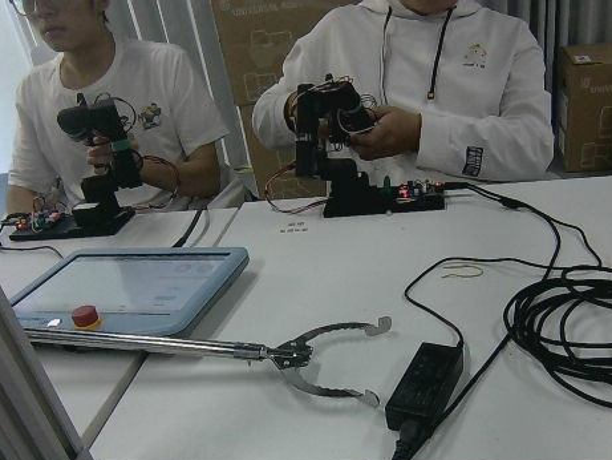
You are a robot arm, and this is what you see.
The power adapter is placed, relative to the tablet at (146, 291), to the right in this shot.
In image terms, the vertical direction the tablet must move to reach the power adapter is down.
